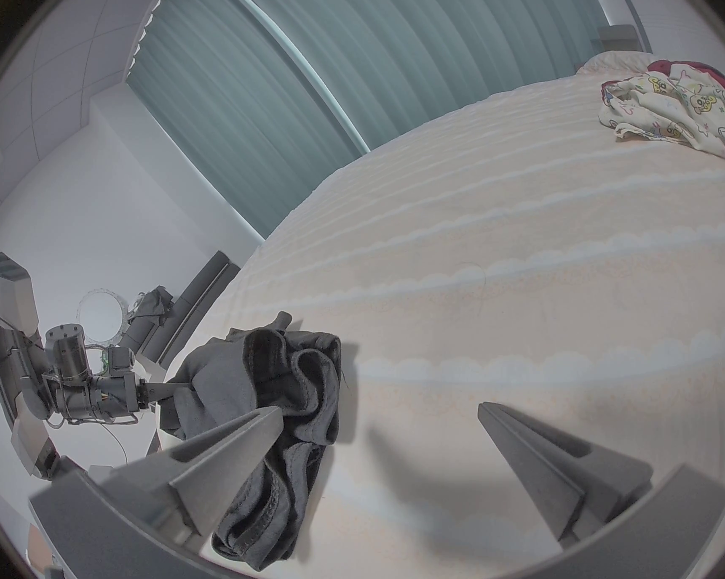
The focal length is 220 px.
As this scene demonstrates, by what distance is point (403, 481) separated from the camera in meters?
0.085

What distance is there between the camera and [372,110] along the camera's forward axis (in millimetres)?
1155

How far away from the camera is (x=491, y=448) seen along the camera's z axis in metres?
0.074

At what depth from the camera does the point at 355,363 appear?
0.160 meters

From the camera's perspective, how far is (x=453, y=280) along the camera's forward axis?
158 mm

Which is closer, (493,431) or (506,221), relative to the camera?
(493,431)

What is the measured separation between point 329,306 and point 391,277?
75 millimetres

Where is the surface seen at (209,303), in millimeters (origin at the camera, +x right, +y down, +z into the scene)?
(-1405, 115, 1762)

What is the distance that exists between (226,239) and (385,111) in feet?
6.105

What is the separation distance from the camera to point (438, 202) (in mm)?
256

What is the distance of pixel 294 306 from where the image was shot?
289 millimetres

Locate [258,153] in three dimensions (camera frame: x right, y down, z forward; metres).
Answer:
(-0.887, -1.148, 1.582)

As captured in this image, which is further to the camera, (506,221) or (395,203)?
(395,203)

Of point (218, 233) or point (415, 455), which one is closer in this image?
point (415, 455)

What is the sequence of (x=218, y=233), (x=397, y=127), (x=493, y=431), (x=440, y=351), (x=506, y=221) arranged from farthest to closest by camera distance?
(x=218, y=233), (x=397, y=127), (x=506, y=221), (x=440, y=351), (x=493, y=431)

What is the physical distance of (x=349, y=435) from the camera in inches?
4.71

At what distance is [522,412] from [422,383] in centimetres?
5.7

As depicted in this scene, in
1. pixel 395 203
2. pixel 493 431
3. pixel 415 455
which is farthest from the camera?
pixel 395 203

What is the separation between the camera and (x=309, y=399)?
132 millimetres

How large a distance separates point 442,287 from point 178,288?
2.355 metres

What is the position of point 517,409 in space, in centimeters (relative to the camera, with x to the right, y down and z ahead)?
(7.3, 5.6, 7.9)

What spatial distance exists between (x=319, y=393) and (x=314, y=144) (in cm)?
175.9

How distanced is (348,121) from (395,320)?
1.567 metres
